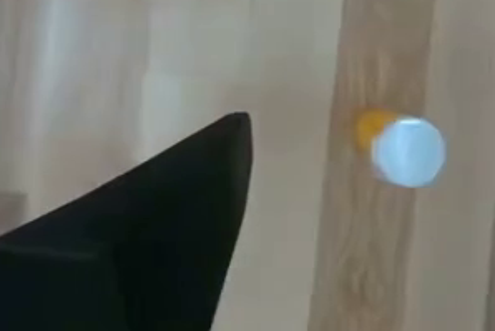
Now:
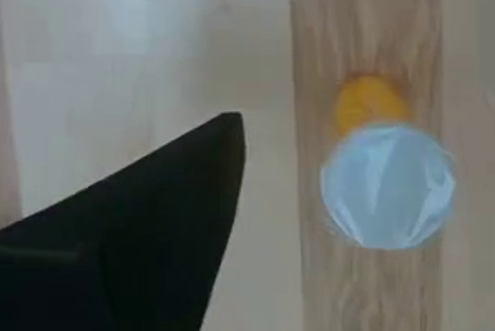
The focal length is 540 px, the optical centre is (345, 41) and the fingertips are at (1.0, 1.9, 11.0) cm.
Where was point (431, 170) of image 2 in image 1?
[438, 146]
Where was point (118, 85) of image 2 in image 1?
[216, 98]
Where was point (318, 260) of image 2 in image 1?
[330, 229]
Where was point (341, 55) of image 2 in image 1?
[364, 94]
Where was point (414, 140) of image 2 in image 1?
[431, 129]
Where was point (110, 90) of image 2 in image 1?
[210, 101]
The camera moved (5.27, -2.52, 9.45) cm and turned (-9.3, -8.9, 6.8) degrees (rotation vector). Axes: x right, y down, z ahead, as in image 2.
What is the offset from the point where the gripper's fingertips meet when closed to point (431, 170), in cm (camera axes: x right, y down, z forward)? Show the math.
Same point in image 1: (438, 146)
Lens distortion: small
With the camera's turn undone = (438, 146) rotated by (9.3, 8.9, -6.8) degrees = (532, 43)
Parallax in y = 43 − 170 = -127 px
Pixels from centre = 43 − 41 = 2 px
Depth = (focal length × move down − pixels from centre × move ahead) / parallax = (540 × (-2.52) − 2 × 9.45) / (-127) = (-1360.8 − 18.9) / (-127) = -1379.7 / (-127) = 10.9 cm
Right of the camera = (x − centre x) × depth / focal length = (431 − 345) × 10.9 / 540 = 1.7 cm
Down from the camera = (y − centre y) × depth / focal length = (170 − 41) × 10.9 / 540 = 2.6 cm
From the fingertips = (right, down, depth) − fingertips = (1.7, 2.6, 10.9) − (1.0, 1.9, 11.0) = (0.7, 0.7, -0.1) cm
If I closed now, would that point be between the fingertips? yes
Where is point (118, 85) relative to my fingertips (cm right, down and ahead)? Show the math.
Same point in image 1: (216, 98)
Lens distortion: small
With the camera's turn undone = (216, 98) rotated by (9.3, 8.9, -6.8) degrees = (305, 19)
Parallax in x = 305 − 118 = 187 px
Pixels from centre = 305 − 345 = -40 px
Depth = (focal length × move right − pixels from centre × move ahead) / parallax = (540 × 5.27 − (-40) × 9.45) / 187 = (2845.8 − (-378)) / 187 = 3223.8 / 187 = 17.2 cm
Right of the camera = (x − centre x) × depth / focal length = (118 − 345) × 17.2 / 540 = -7.2 cm
Down from the camera = (y − centre y) × depth / focal length = (85 − 41) × 17.2 / 540 = 1.4 cm
From the fingertips = (right, down, depth) − fingertips = (-7.2, 1.4, 17.2) − (1.0, 1.9, 11.0) = (-8.2, -0.5, 6.2) cm
If I closed now, would that point be between the fingertips? no
